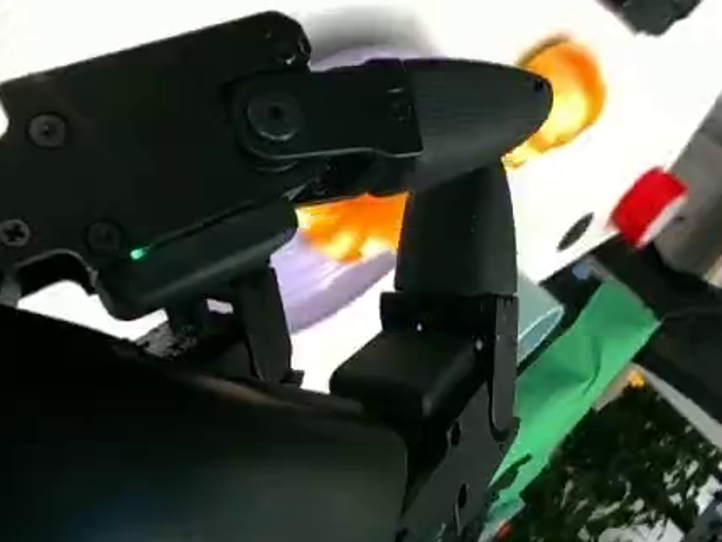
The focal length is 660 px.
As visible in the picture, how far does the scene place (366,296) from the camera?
0.497 m

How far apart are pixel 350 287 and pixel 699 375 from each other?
4.333 ft

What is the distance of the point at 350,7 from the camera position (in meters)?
0.283

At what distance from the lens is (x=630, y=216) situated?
79.9 centimetres

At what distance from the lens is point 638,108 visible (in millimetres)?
614

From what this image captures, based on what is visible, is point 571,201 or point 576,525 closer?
point 571,201

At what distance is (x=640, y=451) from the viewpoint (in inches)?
150.74

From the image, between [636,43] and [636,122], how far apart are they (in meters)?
0.148

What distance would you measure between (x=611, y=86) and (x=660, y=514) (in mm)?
4013

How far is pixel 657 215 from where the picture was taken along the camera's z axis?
2.564 ft

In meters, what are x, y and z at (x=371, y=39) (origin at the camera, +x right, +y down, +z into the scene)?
(0.006, -0.107, 0.308)

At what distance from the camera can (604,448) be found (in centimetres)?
389.2

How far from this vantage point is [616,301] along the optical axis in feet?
3.973

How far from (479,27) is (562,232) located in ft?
1.374

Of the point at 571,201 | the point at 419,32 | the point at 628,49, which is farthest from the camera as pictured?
the point at 571,201

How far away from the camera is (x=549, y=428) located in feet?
3.731

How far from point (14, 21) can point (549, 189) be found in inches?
19.25

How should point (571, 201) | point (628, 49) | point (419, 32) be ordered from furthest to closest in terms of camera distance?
point (571, 201) > point (628, 49) > point (419, 32)

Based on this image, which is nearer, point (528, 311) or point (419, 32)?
point (419, 32)

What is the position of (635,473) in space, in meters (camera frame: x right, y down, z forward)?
(1.656, 1.228, 3.828)

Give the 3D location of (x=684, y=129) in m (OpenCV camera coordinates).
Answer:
(0.387, -0.171, 0.764)

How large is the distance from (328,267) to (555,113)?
0.173 metres
